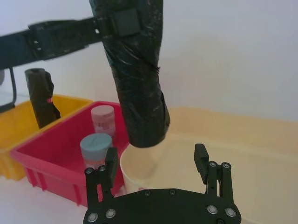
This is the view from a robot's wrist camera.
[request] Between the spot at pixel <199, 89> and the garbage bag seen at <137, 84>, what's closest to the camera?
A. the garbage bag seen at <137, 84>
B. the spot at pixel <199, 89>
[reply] A. the garbage bag seen at <137, 84>
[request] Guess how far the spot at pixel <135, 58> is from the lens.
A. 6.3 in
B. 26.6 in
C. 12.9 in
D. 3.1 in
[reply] A. 6.3 in
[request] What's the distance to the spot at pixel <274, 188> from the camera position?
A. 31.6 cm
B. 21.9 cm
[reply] A. 31.6 cm
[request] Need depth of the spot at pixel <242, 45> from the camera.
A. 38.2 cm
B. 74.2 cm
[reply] A. 38.2 cm
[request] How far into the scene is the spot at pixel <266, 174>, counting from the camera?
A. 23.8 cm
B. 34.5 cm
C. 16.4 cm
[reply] B. 34.5 cm
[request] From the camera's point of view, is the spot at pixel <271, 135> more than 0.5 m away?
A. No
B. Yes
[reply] A. No
